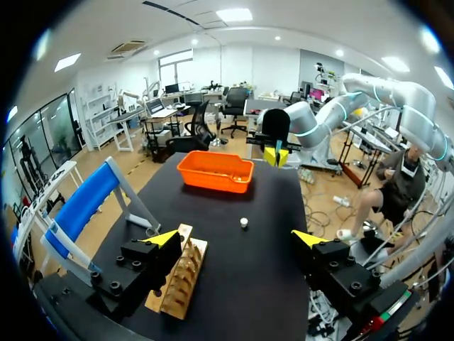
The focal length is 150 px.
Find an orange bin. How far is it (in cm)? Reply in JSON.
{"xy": [225, 180], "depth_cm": 55.2}
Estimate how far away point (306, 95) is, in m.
3.986
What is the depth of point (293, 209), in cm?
52.3
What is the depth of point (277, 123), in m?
0.345
